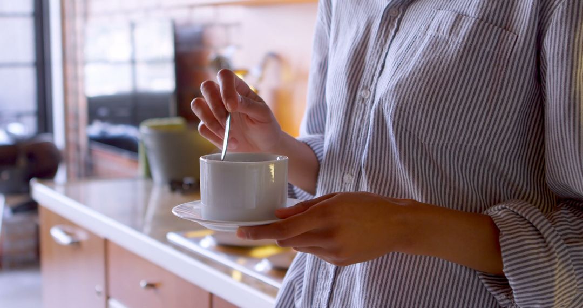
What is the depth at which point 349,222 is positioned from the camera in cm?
58

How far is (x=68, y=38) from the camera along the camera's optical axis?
413 centimetres

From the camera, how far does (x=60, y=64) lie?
13.8 ft

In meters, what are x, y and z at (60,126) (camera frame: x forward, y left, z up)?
(4.40, 1.57, 0.19)

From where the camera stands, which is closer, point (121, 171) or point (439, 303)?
point (439, 303)

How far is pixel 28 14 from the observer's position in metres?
4.59

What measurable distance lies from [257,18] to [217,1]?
28 centimetres

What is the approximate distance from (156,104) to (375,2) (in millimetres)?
2248

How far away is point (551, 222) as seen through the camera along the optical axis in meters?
0.68

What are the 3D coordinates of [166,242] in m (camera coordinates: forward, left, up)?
(1.36, 0.26, -0.19)

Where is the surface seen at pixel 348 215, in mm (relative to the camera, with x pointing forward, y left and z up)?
(580, -51, -55)

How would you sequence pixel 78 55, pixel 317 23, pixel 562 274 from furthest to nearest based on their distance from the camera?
1. pixel 78 55
2. pixel 317 23
3. pixel 562 274

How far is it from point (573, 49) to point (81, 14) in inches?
147

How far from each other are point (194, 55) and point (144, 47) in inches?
16.8

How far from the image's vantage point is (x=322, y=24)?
961mm

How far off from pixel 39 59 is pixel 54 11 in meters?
0.49

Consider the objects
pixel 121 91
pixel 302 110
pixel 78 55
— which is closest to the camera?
pixel 302 110

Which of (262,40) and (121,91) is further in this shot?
(121,91)

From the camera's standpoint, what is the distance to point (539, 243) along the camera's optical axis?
65 cm

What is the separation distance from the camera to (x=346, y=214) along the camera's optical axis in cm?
58

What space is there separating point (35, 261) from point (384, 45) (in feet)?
11.2

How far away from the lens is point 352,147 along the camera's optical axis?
0.80 m

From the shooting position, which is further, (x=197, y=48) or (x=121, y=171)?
(x=121, y=171)
